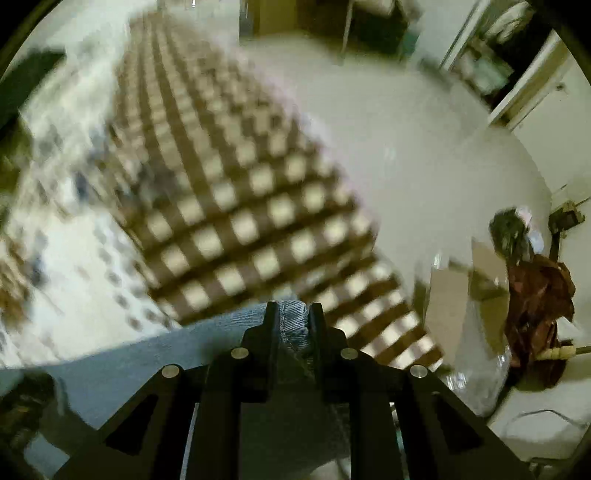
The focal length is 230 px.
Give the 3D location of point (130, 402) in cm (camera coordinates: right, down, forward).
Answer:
(-4.9, 4.6, 4.2)

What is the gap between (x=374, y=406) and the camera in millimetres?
47

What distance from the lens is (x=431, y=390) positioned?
0.050 meters

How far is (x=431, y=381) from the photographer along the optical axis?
54mm

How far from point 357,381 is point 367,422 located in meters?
0.017

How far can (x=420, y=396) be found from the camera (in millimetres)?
48

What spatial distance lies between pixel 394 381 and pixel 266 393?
4.2cm

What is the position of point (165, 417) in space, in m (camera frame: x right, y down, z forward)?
(-0.034, 0.044, 0.040)

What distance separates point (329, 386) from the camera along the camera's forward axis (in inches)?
2.47

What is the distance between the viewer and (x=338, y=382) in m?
0.064

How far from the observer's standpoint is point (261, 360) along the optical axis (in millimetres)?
71

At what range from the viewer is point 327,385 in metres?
0.064

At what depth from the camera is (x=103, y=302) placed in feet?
0.450

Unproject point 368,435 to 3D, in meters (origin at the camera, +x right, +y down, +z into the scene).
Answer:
(0.018, 0.044, 0.038)
